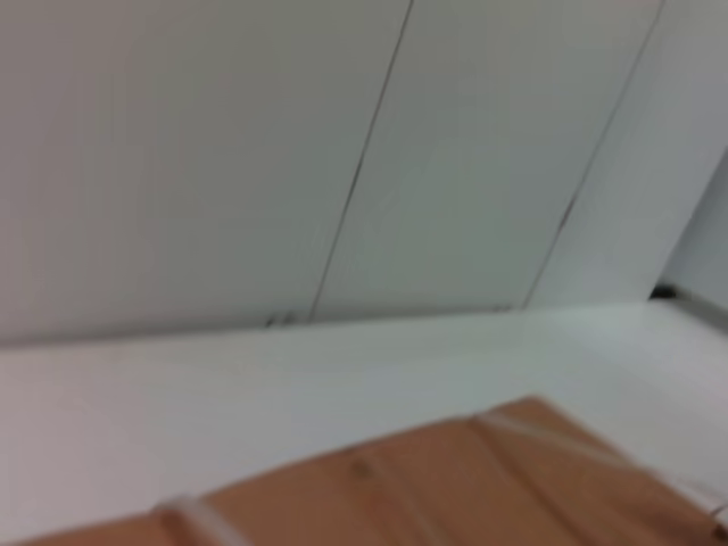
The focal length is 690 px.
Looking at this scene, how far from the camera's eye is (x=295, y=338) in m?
0.77

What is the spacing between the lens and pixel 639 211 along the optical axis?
3.669ft

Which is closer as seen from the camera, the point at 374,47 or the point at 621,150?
the point at 374,47

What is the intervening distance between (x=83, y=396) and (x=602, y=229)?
2.657ft

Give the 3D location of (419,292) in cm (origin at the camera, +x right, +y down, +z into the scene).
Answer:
(8.3, 2.2, 91.8)

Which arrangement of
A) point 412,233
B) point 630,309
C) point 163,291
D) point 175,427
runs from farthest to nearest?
1. point 630,309
2. point 412,233
3. point 163,291
4. point 175,427

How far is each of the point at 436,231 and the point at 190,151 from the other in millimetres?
351

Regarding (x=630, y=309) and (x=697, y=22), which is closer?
(x=697, y=22)

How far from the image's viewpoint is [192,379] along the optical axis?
25.27 inches

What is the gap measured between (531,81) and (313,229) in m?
0.33

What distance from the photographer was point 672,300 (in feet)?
4.36

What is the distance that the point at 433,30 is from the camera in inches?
28.90

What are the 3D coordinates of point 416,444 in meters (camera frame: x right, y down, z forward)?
(0.054, 0.152, 0.625)

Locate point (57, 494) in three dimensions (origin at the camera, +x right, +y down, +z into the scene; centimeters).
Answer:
(-20.0, 14.6, 46.9)

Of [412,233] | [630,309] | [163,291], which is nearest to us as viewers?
[163,291]

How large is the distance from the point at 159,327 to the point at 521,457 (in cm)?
38.2

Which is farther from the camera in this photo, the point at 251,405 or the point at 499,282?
the point at 499,282

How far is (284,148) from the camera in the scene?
2.307 feet

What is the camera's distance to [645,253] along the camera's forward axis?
3.911 feet

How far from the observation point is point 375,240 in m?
0.83

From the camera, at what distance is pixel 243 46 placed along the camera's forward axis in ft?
2.07

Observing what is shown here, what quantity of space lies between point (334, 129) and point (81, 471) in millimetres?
410

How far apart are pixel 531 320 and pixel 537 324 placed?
0.056ft
